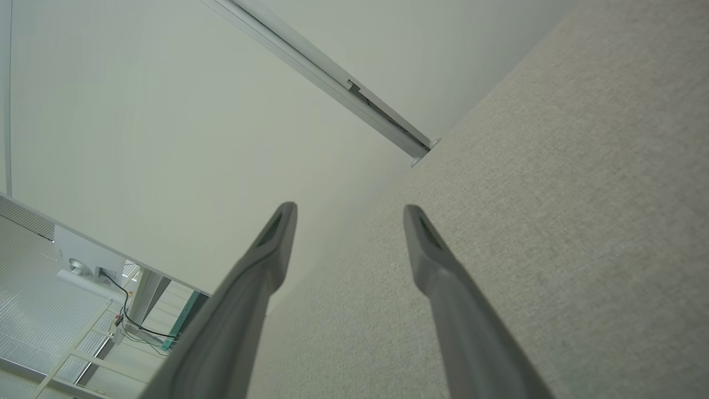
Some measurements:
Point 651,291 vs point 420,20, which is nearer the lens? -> point 651,291
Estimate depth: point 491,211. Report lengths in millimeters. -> 226 mm
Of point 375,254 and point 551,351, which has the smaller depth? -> point 551,351
